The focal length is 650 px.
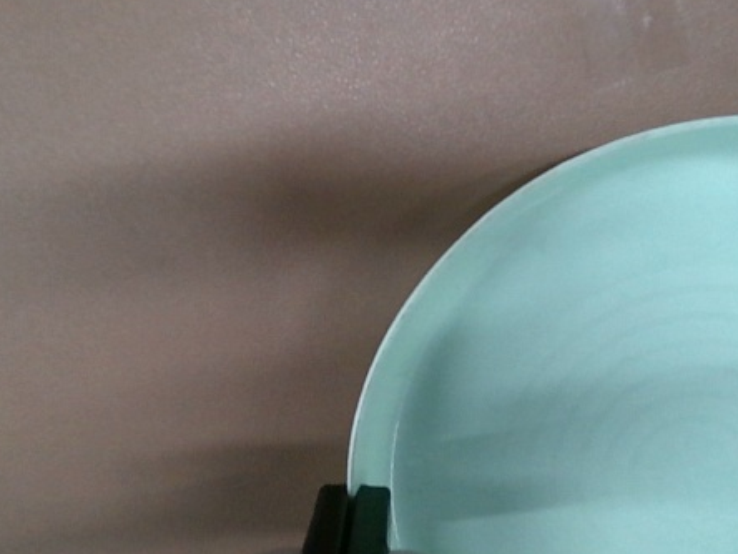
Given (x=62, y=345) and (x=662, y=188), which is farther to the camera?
(x=62, y=345)

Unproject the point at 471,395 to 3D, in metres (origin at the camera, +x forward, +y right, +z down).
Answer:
(0.166, 0.026, 0.031)

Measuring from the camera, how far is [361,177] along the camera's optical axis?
157mm

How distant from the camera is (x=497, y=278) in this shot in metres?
0.156

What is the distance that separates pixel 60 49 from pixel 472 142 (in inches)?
3.90

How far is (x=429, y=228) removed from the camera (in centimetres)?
16.0

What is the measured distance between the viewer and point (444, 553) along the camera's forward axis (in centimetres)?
17.4

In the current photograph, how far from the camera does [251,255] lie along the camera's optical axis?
0.163 meters

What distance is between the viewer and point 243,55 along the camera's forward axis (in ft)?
0.495

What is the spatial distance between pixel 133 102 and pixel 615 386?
0.456 feet

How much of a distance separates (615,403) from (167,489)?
12.4 centimetres

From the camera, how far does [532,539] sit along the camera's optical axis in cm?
17.8

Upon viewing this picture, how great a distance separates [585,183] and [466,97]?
35 millimetres

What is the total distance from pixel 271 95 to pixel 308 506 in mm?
111

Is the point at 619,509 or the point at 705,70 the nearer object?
the point at 705,70

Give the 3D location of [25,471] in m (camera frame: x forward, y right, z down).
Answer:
(0.180, -0.095, 0.054)

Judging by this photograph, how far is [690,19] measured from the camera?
0.145 metres

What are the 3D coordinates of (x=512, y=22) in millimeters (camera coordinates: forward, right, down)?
(147, 33, -58)

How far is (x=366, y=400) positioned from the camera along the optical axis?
155mm

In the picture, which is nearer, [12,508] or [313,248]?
[313,248]

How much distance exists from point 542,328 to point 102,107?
120 mm
